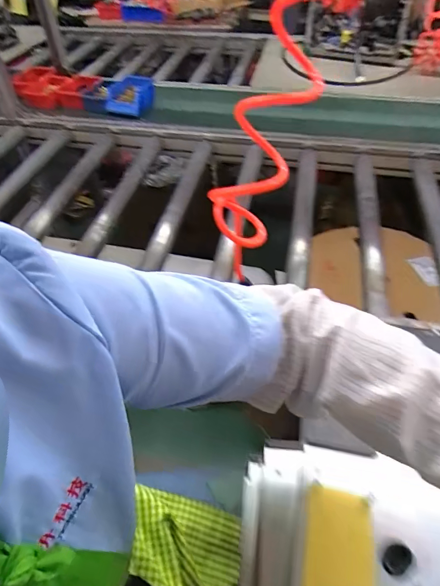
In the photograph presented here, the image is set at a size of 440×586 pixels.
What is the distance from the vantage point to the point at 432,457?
0.237 meters

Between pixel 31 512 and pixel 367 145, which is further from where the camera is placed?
pixel 367 145

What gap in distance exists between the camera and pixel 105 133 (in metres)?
1.202

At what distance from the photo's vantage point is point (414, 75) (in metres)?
1.439

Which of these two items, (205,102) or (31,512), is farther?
(205,102)

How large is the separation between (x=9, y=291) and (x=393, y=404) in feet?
0.765

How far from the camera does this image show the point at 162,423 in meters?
1.332

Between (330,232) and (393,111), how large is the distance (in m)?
0.515

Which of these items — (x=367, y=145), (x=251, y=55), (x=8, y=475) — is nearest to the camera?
(x=8, y=475)

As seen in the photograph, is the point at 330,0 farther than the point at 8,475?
Yes

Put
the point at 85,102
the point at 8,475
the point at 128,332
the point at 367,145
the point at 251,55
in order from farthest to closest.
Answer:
the point at 251,55, the point at 85,102, the point at 367,145, the point at 128,332, the point at 8,475

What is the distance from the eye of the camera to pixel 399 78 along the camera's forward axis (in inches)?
56.48

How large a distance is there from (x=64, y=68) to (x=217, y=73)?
84.0 centimetres

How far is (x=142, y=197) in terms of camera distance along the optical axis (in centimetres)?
166.2

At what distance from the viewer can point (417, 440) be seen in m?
0.244

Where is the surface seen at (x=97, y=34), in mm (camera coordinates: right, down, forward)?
(-587, -1236, 1895)

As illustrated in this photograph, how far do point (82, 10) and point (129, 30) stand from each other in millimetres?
403

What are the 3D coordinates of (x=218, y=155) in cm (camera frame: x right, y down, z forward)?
(-0.4, -41.3, 118.6)

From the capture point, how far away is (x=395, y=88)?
141.7 centimetres

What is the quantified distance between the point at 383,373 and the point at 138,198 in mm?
1542

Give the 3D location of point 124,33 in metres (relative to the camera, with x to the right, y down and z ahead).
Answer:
(-0.448, -1.221, 1.861)

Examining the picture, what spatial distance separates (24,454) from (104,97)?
4.041ft

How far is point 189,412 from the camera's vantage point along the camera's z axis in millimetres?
1340
